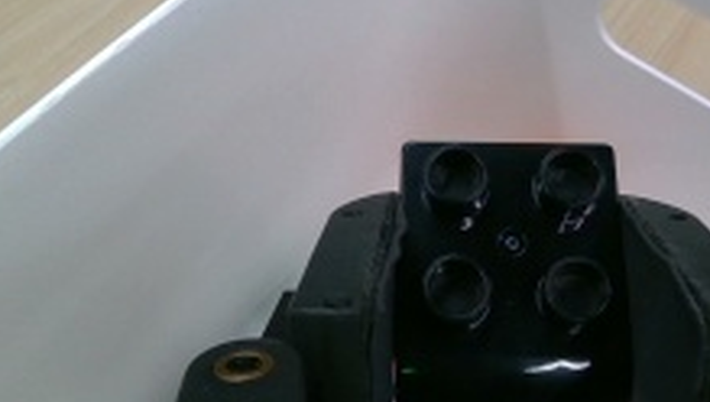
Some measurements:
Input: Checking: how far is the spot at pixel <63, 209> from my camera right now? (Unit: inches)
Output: 5 inches
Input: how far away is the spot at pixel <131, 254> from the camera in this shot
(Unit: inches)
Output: 6 inches
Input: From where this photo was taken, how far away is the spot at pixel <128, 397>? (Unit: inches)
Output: 8 inches
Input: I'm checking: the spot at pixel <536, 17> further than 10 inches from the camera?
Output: No
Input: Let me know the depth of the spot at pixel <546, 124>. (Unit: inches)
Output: 9 inches
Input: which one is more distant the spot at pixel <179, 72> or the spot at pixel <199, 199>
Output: The spot at pixel <199, 199>
